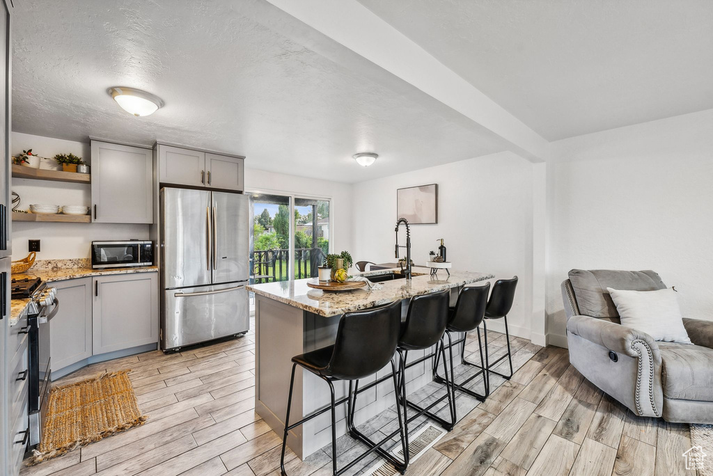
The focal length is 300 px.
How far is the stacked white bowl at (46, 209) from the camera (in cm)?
311.1
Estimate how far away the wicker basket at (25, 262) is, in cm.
243.8
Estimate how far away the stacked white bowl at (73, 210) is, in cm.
326.2
